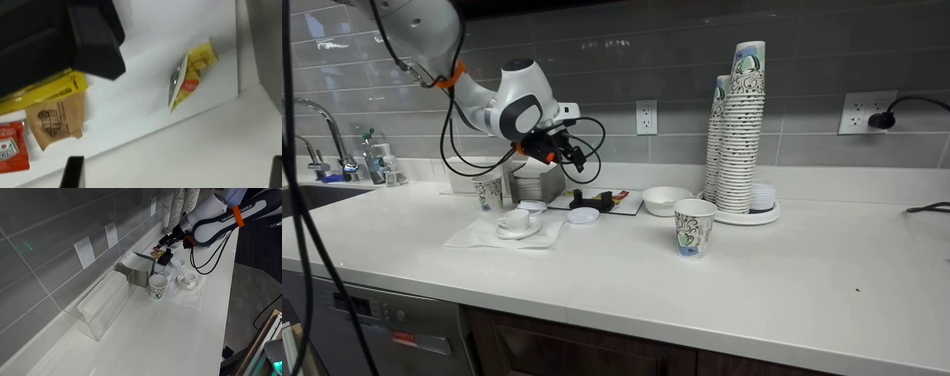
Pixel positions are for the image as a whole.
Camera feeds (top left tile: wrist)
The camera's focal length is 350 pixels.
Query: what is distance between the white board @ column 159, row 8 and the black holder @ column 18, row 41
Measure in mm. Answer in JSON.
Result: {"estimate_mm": 100}
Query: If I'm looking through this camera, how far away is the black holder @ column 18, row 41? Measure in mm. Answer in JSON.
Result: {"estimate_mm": 219}
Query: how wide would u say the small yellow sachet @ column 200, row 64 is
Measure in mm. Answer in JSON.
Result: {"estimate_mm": 22}
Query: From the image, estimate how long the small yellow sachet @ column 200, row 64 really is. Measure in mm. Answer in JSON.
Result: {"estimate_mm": 57}
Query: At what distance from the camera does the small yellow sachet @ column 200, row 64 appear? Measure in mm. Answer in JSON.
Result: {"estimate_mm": 279}
